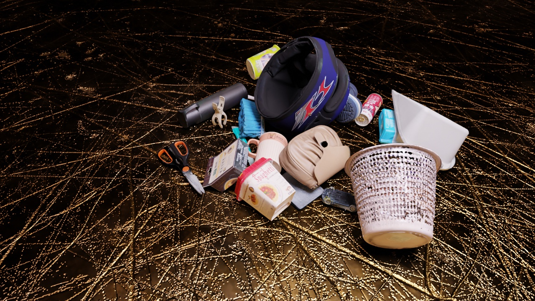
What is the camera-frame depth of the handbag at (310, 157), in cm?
105.5
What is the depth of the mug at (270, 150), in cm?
108.5
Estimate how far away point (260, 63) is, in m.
1.374
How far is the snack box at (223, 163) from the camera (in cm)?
104.1
